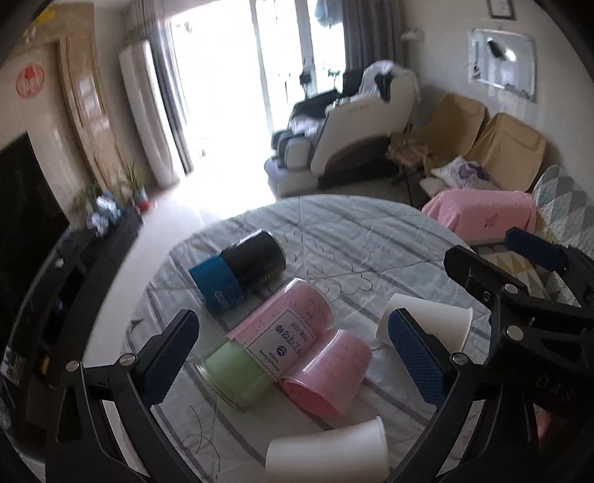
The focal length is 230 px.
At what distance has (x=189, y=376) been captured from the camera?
20.8 centimetres

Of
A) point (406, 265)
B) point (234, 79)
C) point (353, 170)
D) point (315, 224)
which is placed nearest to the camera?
point (406, 265)

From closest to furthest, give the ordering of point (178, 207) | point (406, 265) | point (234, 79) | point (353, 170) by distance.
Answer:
point (406, 265) < point (353, 170) < point (178, 207) < point (234, 79)

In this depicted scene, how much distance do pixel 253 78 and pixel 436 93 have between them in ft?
6.72

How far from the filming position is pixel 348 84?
1741mm

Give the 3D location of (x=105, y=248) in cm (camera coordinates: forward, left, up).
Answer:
(123.6, 133.6, -2.9)

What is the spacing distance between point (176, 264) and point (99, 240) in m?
1.57

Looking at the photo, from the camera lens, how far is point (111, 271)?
1280 mm

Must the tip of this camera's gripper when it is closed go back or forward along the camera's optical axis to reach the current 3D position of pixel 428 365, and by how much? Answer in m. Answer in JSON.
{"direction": "back", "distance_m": 0.062}

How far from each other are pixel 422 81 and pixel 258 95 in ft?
6.26

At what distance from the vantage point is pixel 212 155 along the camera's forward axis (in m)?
2.85

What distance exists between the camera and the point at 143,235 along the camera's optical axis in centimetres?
165.8

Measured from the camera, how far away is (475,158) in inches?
40.99

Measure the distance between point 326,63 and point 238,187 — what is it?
69.57 inches

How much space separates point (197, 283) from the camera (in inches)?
9.23

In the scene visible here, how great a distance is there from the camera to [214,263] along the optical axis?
0.25 m

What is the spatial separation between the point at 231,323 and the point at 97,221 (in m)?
1.71

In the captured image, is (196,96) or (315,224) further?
(196,96)

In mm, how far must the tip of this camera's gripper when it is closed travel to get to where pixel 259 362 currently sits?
77

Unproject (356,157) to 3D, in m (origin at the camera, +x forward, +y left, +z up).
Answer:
(1.651, -0.505, 0.679)

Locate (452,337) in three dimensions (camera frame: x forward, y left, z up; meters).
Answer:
(0.149, -0.138, -0.080)

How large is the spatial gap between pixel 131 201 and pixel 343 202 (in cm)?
222.5

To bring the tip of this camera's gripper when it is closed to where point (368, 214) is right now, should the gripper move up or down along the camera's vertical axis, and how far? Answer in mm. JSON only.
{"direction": "up", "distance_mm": 86}

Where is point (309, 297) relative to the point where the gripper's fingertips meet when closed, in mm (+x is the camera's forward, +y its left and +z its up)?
(77, -16, -14)

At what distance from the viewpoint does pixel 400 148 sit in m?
1.49

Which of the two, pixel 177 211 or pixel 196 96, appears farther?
pixel 196 96
